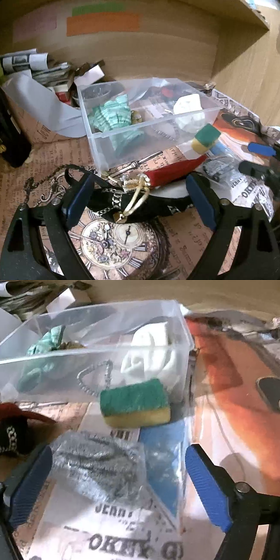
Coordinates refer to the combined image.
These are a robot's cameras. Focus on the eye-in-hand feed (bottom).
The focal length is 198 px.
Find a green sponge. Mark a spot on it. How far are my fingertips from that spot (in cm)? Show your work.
Where the fingertips would meet: pixel (120, 450), depth ≈ 12.9 cm
Green sponge: pixel (134, 401), depth ≈ 18.1 cm
Forward = object depth − fingertip depth = 18.1 − 12.9 = 5.2 cm
Right of the fingertips ≈ 1.4 cm
Down from the fingertips ≈ -3.2 cm
Total distance = √(forward² + right² + down²) = √(5.2² + 1.4² + (-3.2)²) = 6.3 cm
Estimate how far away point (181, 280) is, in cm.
32.6
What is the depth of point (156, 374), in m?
0.192
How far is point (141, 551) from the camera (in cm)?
9.9
